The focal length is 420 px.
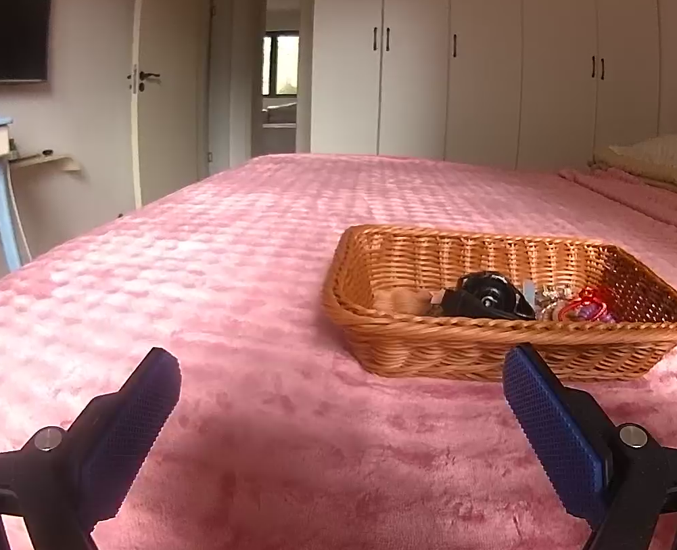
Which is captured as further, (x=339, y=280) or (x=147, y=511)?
(x=339, y=280)

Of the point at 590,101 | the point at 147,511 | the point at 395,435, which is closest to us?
the point at 147,511

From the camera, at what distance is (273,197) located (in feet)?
2.558

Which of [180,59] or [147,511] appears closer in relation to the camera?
[147,511]

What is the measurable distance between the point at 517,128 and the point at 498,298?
205.8 centimetres

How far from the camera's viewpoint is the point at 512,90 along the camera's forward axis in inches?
75.87

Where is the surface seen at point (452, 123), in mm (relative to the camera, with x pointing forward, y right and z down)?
(2035, 601, -790)

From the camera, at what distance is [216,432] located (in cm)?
21.9

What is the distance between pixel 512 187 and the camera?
102.9 centimetres

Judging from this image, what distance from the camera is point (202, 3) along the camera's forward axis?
2454 mm

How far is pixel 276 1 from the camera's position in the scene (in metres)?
3.601

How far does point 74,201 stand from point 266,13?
3.083 metres

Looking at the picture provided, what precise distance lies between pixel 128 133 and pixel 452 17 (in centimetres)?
186.8

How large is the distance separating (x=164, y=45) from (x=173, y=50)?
0.113 metres

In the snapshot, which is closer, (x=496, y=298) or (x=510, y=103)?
(x=496, y=298)

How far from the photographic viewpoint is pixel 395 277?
0.407 meters

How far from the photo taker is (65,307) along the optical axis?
332 mm

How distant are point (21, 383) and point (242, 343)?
175 millimetres

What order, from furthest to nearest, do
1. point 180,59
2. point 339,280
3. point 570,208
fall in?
1. point 180,59
2. point 570,208
3. point 339,280

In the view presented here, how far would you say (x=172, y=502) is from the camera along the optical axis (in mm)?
169

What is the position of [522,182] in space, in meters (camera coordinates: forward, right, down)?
(1.123, 0.544, -0.265)

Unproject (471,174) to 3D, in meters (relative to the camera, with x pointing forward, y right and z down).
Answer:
(1.198, 0.405, -0.302)

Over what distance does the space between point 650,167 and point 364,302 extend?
1.311 meters
